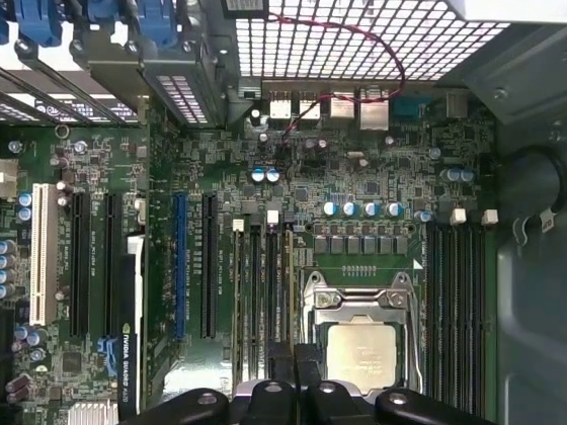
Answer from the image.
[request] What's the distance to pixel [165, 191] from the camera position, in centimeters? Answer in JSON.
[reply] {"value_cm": 21.0}
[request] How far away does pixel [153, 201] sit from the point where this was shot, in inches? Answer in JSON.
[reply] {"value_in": 7.4}
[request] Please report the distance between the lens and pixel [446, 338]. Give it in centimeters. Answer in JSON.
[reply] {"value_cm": 26.1}
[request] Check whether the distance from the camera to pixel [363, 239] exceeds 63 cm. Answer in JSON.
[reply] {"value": false}
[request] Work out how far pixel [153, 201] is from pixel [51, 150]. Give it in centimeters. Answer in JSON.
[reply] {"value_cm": 11.1}
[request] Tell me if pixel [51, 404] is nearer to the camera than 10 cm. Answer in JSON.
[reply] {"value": false}
